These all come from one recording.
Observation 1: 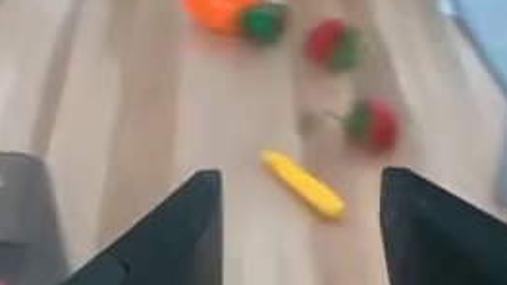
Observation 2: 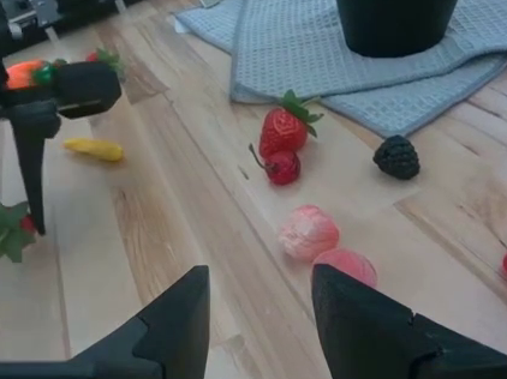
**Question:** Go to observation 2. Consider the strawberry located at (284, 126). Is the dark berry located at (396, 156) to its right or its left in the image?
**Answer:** Right.

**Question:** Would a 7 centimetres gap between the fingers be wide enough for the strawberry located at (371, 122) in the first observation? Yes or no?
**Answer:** Yes.

